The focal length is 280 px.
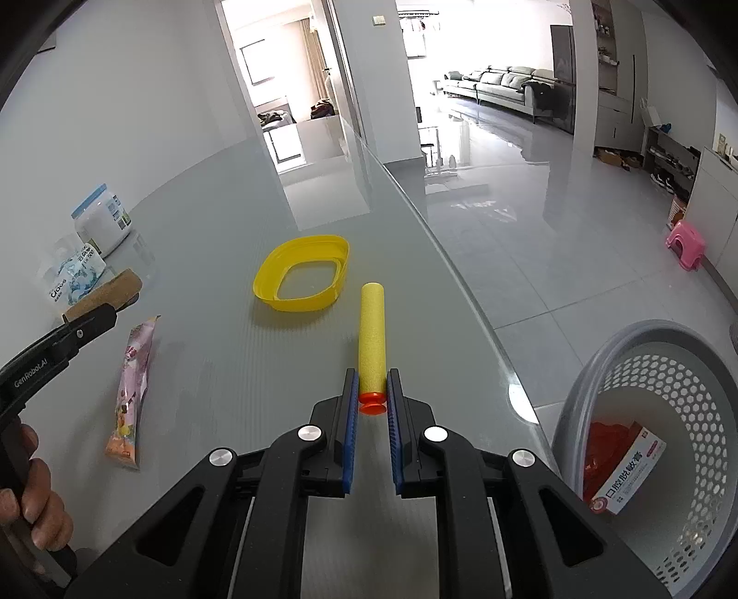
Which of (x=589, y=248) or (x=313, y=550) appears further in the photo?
(x=589, y=248)

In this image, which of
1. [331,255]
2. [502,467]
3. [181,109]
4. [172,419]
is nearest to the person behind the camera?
[502,467]

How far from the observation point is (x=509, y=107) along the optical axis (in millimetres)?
3153

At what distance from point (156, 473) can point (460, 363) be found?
214 mm

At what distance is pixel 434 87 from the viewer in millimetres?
4611

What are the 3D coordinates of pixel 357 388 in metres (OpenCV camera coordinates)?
(-0.005, 0.029, 0.110)

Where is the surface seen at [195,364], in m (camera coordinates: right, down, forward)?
(-0.134, 0.038, 0.186)

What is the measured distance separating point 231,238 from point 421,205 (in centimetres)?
158.9

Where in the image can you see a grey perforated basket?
[655, 369]

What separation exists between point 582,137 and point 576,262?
2370 mm

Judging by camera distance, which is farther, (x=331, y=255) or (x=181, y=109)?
(x=181, y=109)

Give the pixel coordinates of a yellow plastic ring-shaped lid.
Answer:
[302, 277]

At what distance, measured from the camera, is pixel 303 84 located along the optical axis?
3917mm

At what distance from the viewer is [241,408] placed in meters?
0.16

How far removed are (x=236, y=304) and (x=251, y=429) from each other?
115 millimetres

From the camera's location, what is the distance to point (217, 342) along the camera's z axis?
19.7 centimetres

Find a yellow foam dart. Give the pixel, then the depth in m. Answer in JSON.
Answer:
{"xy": [371, 337], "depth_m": 0.132}

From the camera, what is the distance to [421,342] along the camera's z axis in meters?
0.17

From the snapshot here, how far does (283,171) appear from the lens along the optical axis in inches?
16.91

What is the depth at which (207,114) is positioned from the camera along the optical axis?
1.38 metres
